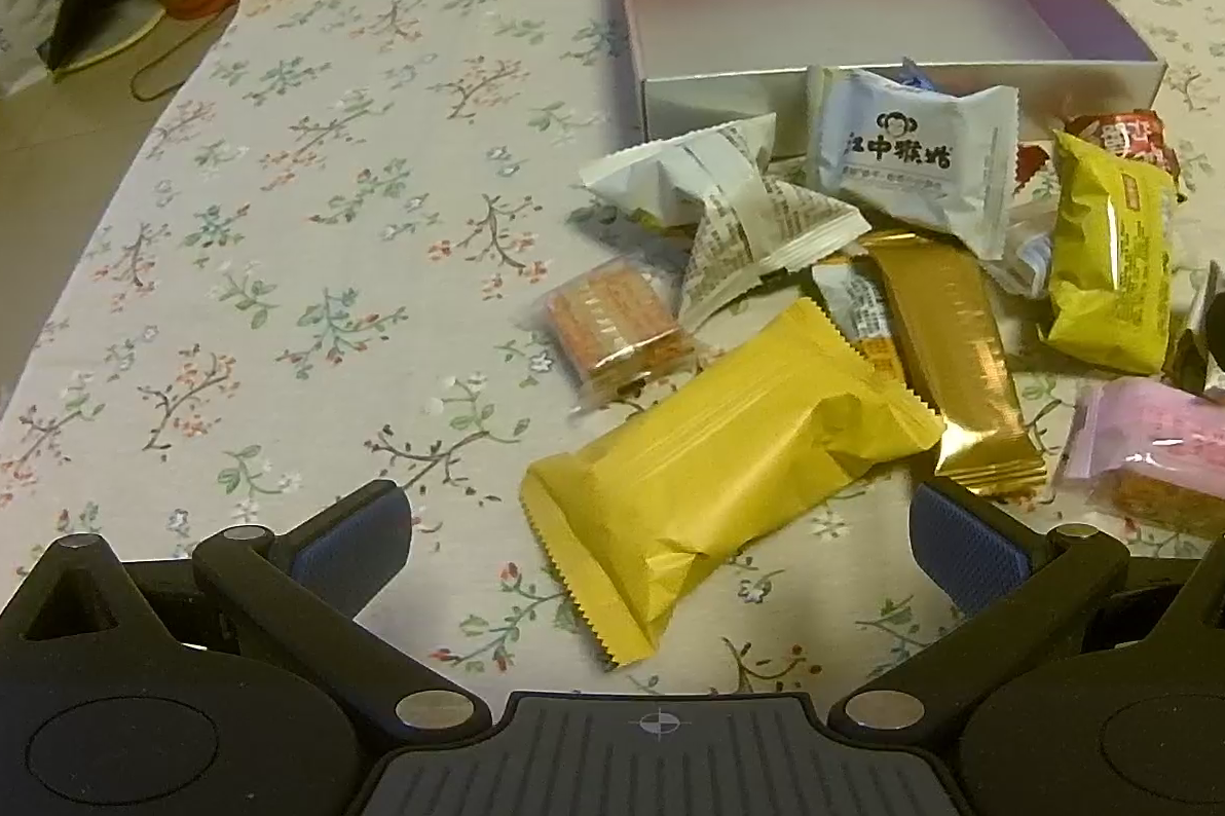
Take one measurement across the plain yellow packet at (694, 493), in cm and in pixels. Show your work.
Physical span ≈ 11.4 cm
Endpoints: (560, 580), (883, 372)
Apparent span = sqrt((883 - 560)^2 + (580 - 372)^2) = 384 px
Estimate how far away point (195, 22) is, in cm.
115.8
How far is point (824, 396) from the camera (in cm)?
21.0
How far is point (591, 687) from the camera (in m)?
0.199
